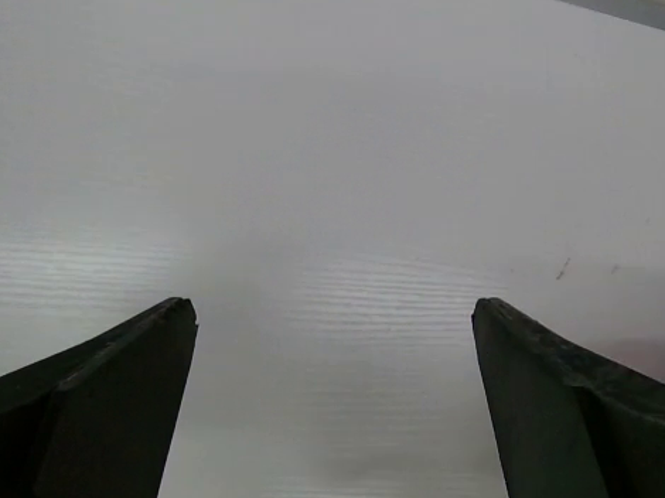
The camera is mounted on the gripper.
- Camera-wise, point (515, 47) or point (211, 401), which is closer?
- Looks like point (211, 401).
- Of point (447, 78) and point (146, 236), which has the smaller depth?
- Point (146, 236) is closer.
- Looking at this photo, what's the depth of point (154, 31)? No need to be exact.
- Its depth is about 31 cm.
